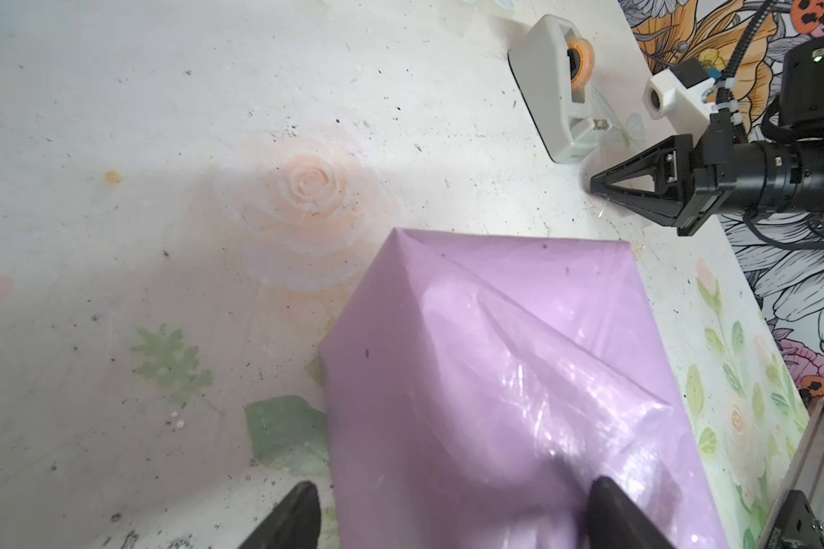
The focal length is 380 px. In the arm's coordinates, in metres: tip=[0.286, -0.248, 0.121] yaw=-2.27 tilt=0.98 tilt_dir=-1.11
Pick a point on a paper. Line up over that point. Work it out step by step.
Paper: at (484, 340)
Going straight down, the gripper lands at: (452, 507)
Offset right in the picture ≈ 0.003 m
Offset up in the picture ≈ 0.038 m
Picture right, in the arm's axes = (cos(yaw), sin(yaw)) = (cos(-2.27), sin(-2.27)) = (-0.644, -0.765)
Picture up, in the arm's axes = (-sin(yaw), cos(yaw)) = (0.765, -0.644)
Move = offset right * picture right + offset up * picture up = 0.003 * (-0.644, -0.765) + 0.038 * (0.765, -0.644) = (0.027, -0.027) m
New position = tip + move = (0.286, -0.248) + (0.027, -0.027) = (0.313, -0.275) m
Distance to move = sqrt(0.027^2 + (-0.027)^2) = 0.038 m
Lined up before the move (within 0.02 m)? 0.038 >= 0.02, so no
